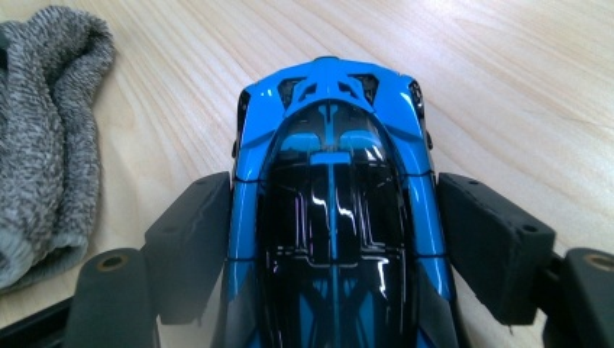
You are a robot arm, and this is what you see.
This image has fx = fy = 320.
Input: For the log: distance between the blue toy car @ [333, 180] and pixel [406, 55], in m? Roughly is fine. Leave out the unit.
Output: 0.11
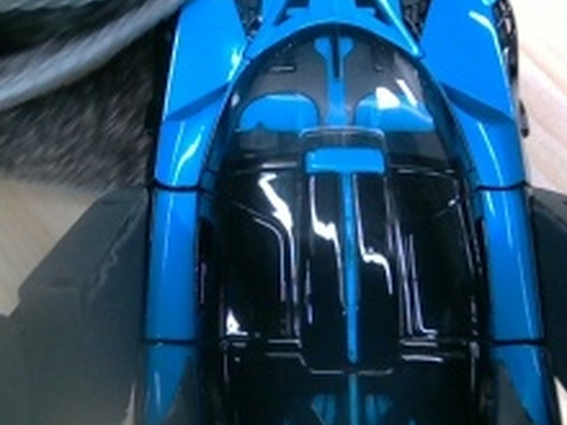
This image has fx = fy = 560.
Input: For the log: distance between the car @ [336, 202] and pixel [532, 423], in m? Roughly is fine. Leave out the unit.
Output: 0.04
